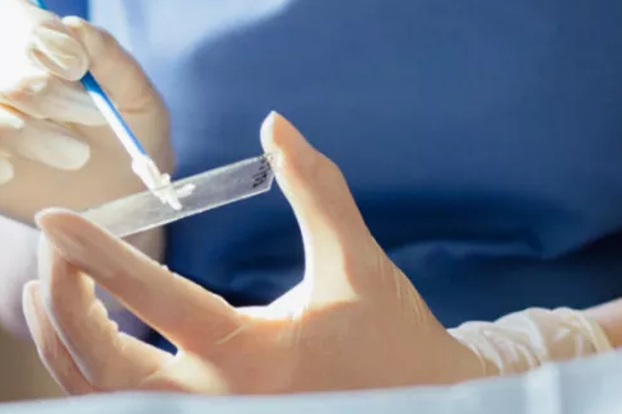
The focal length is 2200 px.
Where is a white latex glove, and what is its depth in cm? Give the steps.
Position in the image: (245, 340)
Endpoints: (24, 306), (478, 331)
Size in pixels = √((478 − 24)² + (331 − 306)²) = 455 px
Real size ≈ 15.9 cm
Distance = focal length × real size / size in pixels = 2200 × 15.9 / 455 = 76.9 cm
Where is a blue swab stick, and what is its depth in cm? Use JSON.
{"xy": [87, 80], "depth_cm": 85.8}
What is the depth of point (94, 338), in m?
0.760
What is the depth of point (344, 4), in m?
0.922
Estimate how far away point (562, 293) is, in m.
0.957
